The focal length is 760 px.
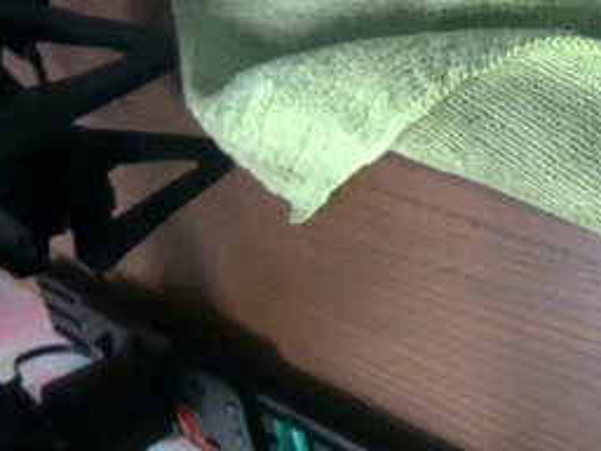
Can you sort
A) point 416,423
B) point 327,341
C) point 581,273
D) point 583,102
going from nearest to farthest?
point 583,102
point 581,273
point 416,423
point 327,341

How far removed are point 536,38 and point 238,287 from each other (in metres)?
0.253

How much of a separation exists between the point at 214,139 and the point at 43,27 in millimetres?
73

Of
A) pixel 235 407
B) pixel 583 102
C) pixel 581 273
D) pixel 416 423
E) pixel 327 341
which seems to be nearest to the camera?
pixel 583 102

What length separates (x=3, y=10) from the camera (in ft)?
0.948

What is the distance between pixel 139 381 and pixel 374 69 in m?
0.285

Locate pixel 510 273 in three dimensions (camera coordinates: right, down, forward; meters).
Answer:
(0.074, 0.017, 0.259)

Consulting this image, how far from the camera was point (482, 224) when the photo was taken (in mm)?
263

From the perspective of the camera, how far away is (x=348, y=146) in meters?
0.267

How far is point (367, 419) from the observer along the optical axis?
1.202 feet

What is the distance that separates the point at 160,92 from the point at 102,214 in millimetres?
89

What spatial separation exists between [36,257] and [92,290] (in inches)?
9.42

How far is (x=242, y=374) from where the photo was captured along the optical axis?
0.424 m

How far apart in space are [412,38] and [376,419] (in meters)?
0.194

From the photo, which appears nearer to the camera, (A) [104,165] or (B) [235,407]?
(A) [104,165]

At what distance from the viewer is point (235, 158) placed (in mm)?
327

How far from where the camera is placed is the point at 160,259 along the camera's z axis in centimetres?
49.4

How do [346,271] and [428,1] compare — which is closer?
[428,1]

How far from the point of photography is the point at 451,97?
0.232m

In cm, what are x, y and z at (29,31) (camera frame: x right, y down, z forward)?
(-9.0, -6.5, 29.0)

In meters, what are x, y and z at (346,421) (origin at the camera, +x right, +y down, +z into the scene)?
(0.023, 0.096, 0.371)

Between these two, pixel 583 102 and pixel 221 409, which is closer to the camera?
pixel 583 102

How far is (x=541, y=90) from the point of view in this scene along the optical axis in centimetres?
21.9
